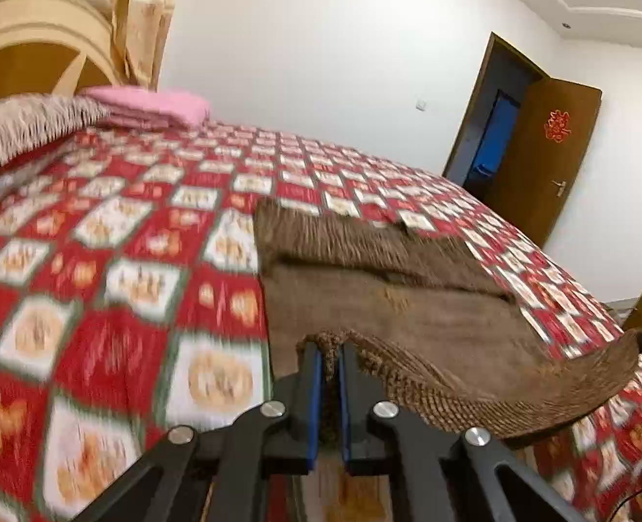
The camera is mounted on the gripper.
### Can you see whether the point at (110, 157) or the point at (319, 93) is farther from the camera?
point at (319, 93)

### Can you see whether the point at (113, 450) or the point at (282, 83) is farther from the camera?
point at (282, 83)

### Can you see whether the point at (264, 446) or the point at (181, 233) is farther from the camera?
point at (181, 233)

